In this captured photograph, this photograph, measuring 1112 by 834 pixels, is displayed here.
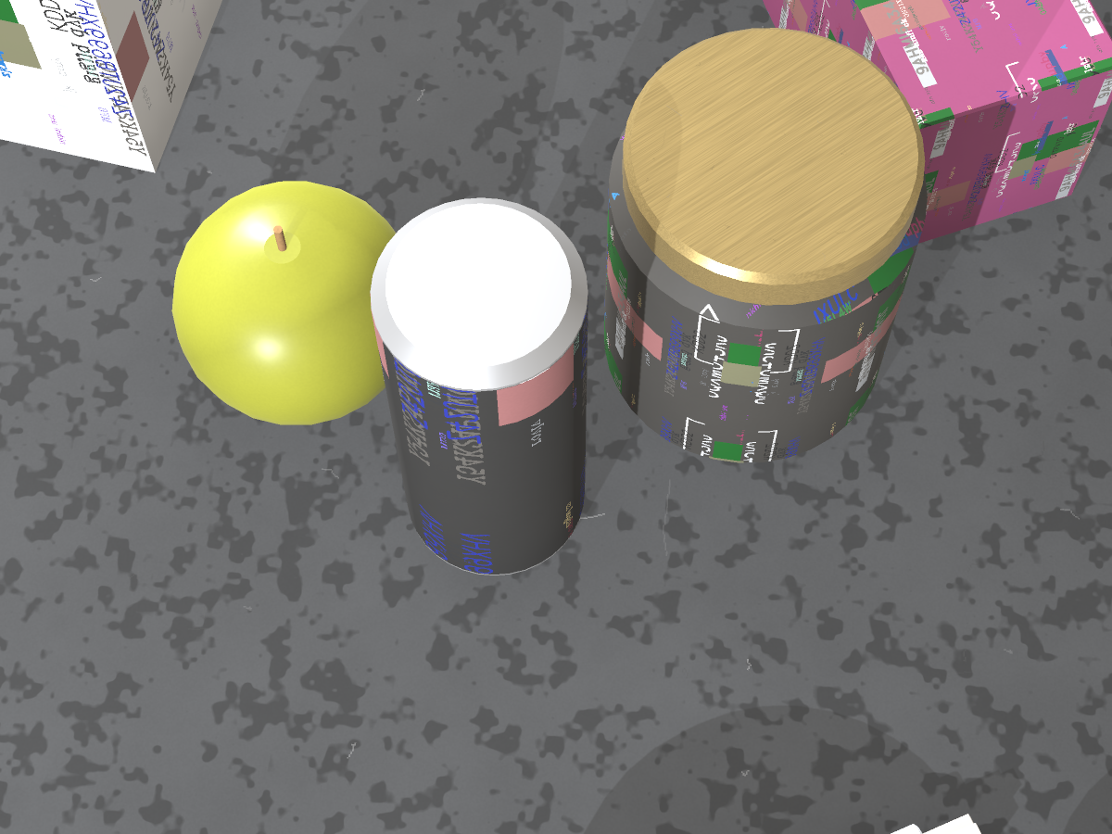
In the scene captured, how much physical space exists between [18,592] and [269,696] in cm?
8.2

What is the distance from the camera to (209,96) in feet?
2.235

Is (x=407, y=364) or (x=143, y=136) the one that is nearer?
(x=407, y=364)

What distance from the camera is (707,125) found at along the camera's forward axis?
54.2cm

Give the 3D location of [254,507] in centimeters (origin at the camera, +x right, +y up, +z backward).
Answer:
(-9.1, -2.7, -61.9)

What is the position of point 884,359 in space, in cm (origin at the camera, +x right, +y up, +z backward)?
(10.2, 1.8, -63.9)

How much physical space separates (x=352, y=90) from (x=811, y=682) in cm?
24.8

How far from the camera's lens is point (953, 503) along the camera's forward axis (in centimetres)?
61.9

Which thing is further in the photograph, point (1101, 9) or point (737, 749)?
point (1101, 9)

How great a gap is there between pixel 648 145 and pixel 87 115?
20.2 cm

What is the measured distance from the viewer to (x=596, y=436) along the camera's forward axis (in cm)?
62.8

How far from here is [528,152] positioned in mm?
671

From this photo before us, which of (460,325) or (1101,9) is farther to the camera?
(1101,9)

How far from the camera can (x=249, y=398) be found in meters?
0.592

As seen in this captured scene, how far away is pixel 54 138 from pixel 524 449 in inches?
8.94

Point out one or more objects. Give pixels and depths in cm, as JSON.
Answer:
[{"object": "can", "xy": [486, 380], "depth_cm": 49.0}]

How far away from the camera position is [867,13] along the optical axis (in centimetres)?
60.4

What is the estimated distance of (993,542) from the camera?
2.012ft
